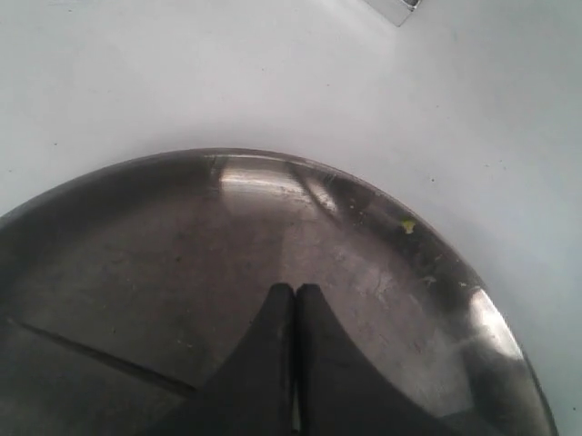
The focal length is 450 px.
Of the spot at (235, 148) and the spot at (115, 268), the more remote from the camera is the spot at (235, 148).
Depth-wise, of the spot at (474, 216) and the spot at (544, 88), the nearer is the spot at (474, 216).
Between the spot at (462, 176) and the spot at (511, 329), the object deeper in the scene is the spot at (462, 176).
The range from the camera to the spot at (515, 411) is twenty centimetres.
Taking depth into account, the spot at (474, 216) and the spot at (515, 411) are ten centimetres apart.
